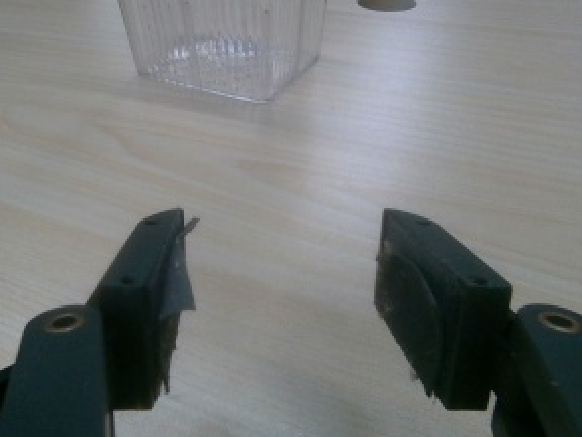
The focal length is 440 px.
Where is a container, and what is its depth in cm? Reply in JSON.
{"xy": [223, 25], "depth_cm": 23.0}
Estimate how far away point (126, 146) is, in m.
0.228
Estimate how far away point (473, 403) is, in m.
0.073
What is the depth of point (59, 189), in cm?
20.4
